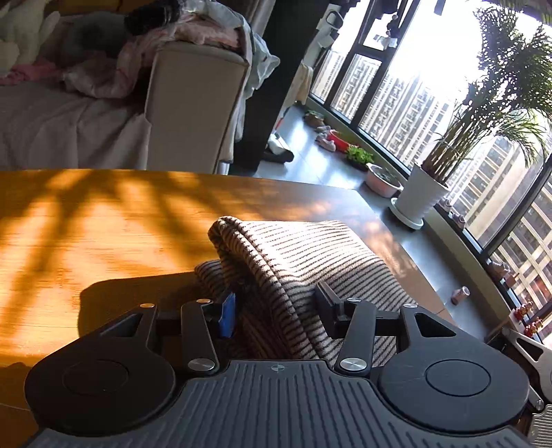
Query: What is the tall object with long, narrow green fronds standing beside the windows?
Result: A potted plant
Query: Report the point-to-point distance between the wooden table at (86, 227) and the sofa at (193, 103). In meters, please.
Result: 0.49 meters.
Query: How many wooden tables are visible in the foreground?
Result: One table
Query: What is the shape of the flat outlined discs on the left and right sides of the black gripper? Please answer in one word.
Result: Round
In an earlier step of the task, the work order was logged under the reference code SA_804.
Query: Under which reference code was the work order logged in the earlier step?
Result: SA_804
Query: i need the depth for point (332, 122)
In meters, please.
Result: 2.89 meters.
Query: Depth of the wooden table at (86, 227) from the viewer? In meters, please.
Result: 0.19 meters.
